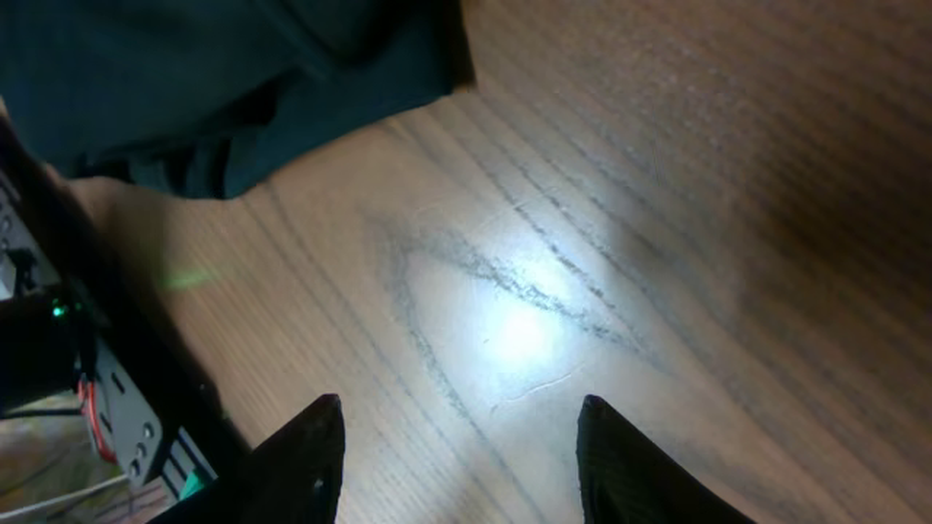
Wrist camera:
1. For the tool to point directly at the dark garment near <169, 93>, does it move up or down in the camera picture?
Shift up.
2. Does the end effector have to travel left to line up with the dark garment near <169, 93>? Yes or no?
yes
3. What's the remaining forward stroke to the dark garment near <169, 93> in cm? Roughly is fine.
Something like 12 centimeters.
